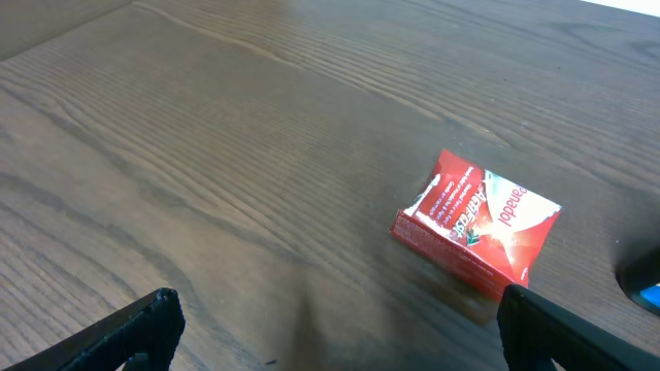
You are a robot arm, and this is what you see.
A string stretched from the spot at pixel [507, 257] to the spot at pixel [30, 243] would measure 31.4 cm.
The photo places the spot at pixel [211, 104] at a depth of 32.2 cm.
The distance from the camera to the spot at pixel [401, 342] is 19.4 cm.
The range from the camera to the spot at pixel [30, 243] is 23.1 cm.
The Euclidean distance from the spot at pixel [40, 305] to the spot at pixel [401, 342] measures 22.2 cm.
The depth of the spot at pixel [594, 177] is 26.8 cm.
From the lens, the spot at pixel [641, 335] is about 19.6 cm away.
